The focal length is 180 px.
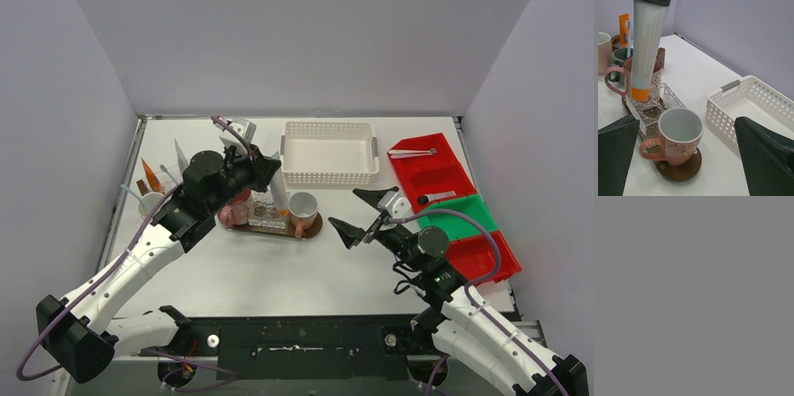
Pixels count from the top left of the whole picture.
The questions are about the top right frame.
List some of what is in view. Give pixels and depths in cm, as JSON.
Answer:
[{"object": "pale tube", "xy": [647, 48], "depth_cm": 24.0}]

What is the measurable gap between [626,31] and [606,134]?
59.1 cm

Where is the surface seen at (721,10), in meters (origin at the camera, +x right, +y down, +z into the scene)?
(0.101, -0.339, 0.715)

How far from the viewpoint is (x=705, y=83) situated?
0.652m

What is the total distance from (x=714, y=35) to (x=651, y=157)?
24.11 inches

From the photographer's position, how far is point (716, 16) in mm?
746

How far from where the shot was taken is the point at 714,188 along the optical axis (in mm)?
378

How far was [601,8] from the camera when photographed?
0.662 metres

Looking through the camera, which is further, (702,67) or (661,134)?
(702,67)

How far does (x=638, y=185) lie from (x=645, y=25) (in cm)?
29.6

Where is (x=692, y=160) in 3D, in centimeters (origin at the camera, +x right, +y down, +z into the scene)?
(-0.8, 13.3, 38.7)

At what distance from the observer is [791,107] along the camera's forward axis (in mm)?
521

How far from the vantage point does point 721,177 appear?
39.9 cm

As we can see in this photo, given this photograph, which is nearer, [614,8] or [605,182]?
[605,182]

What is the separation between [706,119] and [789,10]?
406mm

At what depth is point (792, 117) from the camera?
1.729 ft

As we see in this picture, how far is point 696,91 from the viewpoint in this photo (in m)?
0.609

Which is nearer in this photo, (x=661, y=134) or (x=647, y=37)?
(x=647, y=37)
